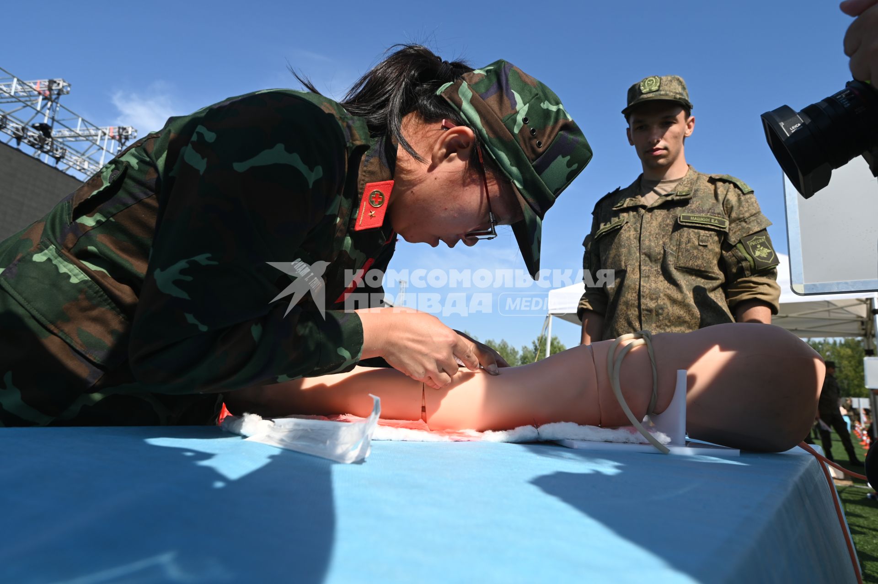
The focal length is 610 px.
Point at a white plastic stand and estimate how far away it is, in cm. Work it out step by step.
Position in the image: (666, 427)
Edges: (558, 442), (740, 451)
Size in pixels = sqrt((740 - 558)**2 + (451 - 442)**2) = 182 px
Actual size ~ 19.0 cm
Distance = focal length * actual size / size in pixels = 610 * 19.0 / 182 = 63.7 cm
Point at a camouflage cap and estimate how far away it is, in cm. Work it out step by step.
Position in the image: (522, 140)
Edges: (491, 64), (538, 270)
Size in pixels = sqrt((538 - 491)**2 + (270 - 64)**2) = 211 px
Actual size ~ 25.6 cm
Distance = focal length * actual size / size in pixels = 610 * 25.6 / 211 = 74.0 cm
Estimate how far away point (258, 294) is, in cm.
55.8
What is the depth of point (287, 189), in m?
0.560
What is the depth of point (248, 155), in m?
0.539
